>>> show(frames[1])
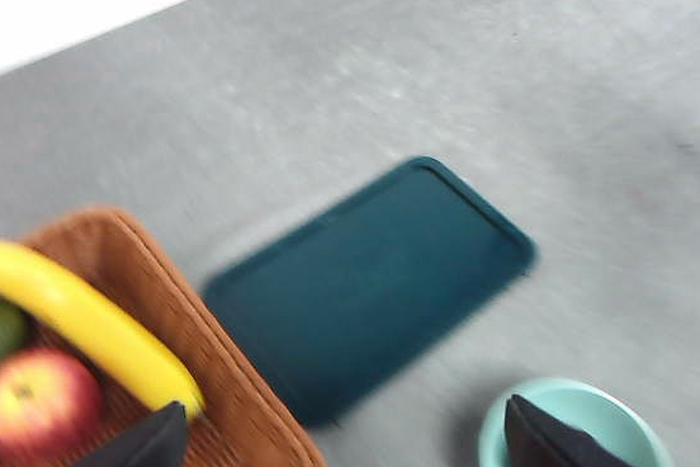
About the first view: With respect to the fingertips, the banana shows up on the left side of the frame.
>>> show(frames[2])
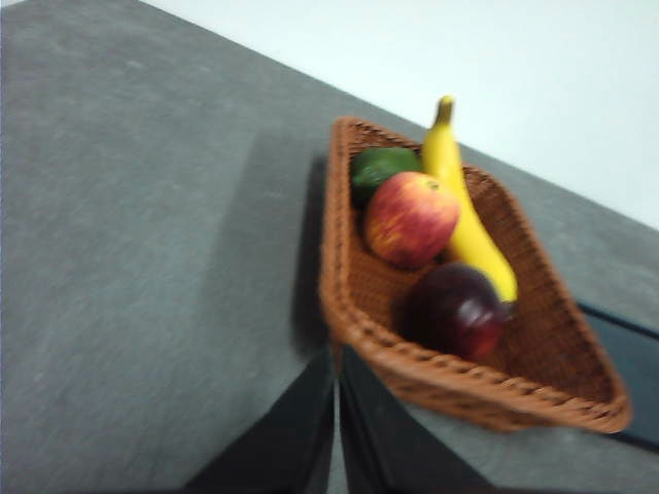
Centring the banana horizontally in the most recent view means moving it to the left.
